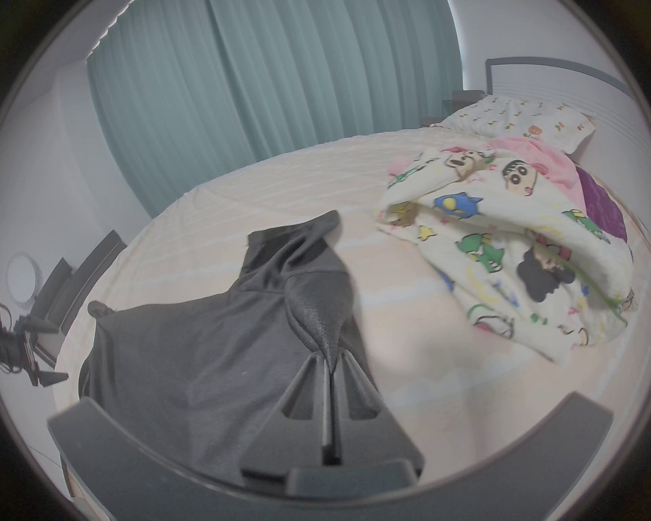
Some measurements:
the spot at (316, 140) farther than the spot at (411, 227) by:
96.2 cm
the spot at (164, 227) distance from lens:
52.5 cm
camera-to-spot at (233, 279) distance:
20.4 cm
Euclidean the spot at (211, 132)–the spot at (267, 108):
51.1 cm
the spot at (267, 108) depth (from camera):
97.1 cm
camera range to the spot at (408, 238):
17.6 cm
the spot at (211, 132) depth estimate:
105.9 cm
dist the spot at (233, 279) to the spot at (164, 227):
61.5 cm
